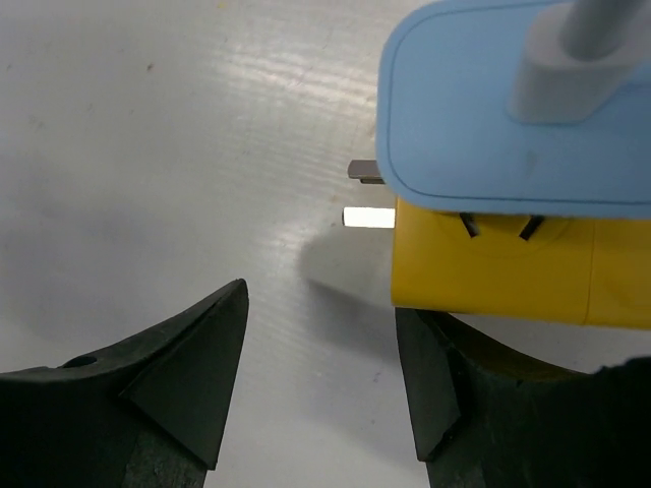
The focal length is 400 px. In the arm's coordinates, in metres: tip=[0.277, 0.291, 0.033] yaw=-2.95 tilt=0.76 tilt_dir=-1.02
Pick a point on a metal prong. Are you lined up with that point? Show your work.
Metal prong: at (369, 218)
Spot straight below the gripper: (336, 278)
Gap right in the image ≈ 0.014 m
Gap up in the image ≈ 0.026 m
Image right, in the arm's axes = (cos(yaw), sin(yaw)) = (cos(-2.95), sin(-2.95)) = (-0.982, -0.190)
Image up, in the arm's axes = (-sin(yaw), cos(yaw)) = (0.190, -0.982)
Move = gap right × image right + gap up × image up = 0.014 × (-0.982, -0.190) + 0.026 × (0.190, -0.982) = (-0.009, -0.028) m
New position = tip + move = (0.277, 0.291) + (-0.009, -0.028) = (0.268, 0.263) m
Length of the move = √((-0.009)² + (-0.028)²) = 0.029 m
Lined up (within 0.02 m)? 0.029 ≥ 0.02, so no
